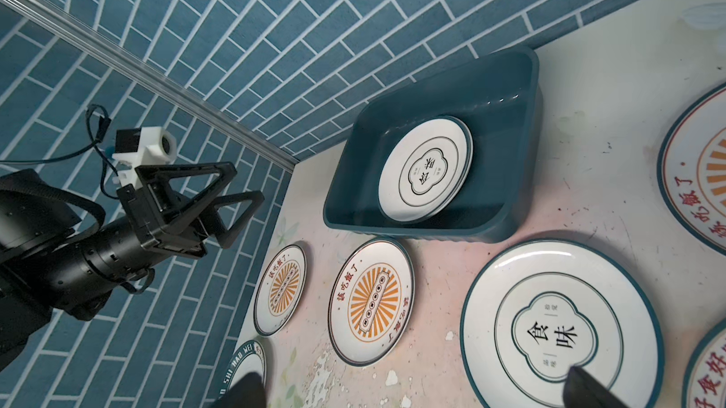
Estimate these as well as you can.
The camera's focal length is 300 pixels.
Question: Where is the dark teal rectangular plastic bin seen at <489, 93> vertically relative to where my hand is pointing, in the wrist camera image?
Answer: Moving 1.2 inches up aligns it.

Question: Given the gripper's current pointing direction, how far ahead of the fingertips is the dark teal rectangular plastic bin seen at <489, 93>?
Answer: That'd be 16.6 inches.

Question: side-to-side offset of the dark teal rectangular plastic bin seen at <489, 93> from fingertips
Answer: About 5.1 inches to the right, I think.

